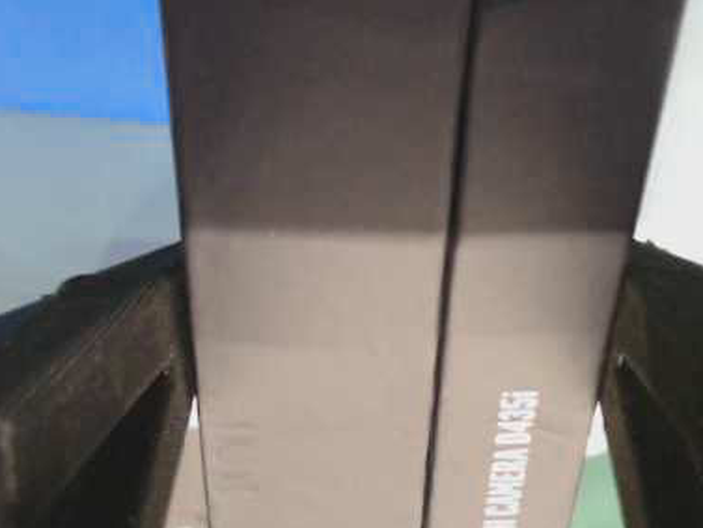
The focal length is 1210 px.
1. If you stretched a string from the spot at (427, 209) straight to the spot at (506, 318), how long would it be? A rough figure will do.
roughly 2 cm
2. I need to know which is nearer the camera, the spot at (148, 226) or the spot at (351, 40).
the spot at (351, 40)
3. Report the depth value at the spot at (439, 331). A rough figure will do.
roughly 14 cm
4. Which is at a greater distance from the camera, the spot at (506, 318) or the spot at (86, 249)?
the spot at (86, 249)
